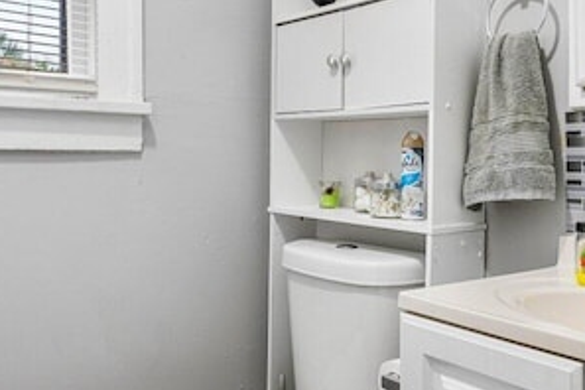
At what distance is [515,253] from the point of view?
133 centimetres

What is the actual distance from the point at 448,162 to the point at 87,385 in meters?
1.04

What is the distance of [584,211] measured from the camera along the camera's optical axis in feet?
3.97

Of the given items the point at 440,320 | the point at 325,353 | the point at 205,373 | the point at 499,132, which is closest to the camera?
the point at 440,320

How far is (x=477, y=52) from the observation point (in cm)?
133

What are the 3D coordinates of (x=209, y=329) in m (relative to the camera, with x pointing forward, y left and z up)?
(1.73, 0.24, -0.38)

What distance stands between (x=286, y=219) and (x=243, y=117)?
1.07 ft

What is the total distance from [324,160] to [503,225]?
62 cm

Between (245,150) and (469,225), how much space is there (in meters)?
0.71

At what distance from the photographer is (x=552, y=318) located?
104cm

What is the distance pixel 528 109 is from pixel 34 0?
1188mm

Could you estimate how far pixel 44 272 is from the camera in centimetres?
146

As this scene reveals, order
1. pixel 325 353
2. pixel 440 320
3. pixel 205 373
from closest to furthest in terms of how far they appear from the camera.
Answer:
1. pixel 440 320
2. pixel 325 353
3. pixel 205 373

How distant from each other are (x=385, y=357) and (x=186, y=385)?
621 mm

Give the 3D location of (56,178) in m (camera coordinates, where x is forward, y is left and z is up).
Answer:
(1.46, 0.58, 0.04)

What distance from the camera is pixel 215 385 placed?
5.73ft

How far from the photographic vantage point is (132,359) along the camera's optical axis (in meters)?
1.60

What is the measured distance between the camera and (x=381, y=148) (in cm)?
165

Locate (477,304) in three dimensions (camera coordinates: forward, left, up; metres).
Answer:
(0.94, -0.28, -0.16)

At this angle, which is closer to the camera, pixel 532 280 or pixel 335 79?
pixel 532 280

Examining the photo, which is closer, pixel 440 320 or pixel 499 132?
pixel 440 320

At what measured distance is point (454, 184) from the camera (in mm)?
1304
